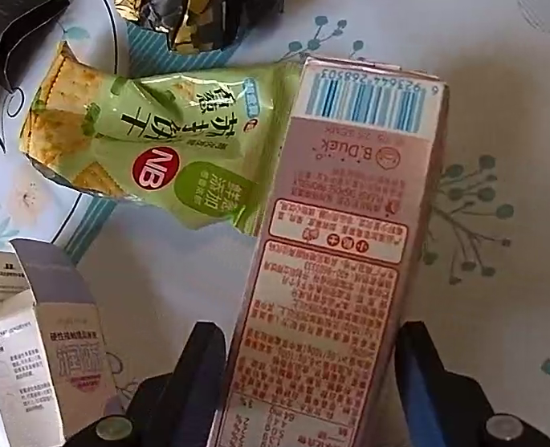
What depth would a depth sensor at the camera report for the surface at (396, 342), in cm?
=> 11.0 centimeters
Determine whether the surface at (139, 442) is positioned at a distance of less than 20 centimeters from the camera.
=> Yep
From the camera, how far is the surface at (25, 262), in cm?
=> 16.9 centimeters
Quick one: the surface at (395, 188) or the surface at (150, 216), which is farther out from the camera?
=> The surface at (150, 216)
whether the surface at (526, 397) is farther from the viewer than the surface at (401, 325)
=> Yep
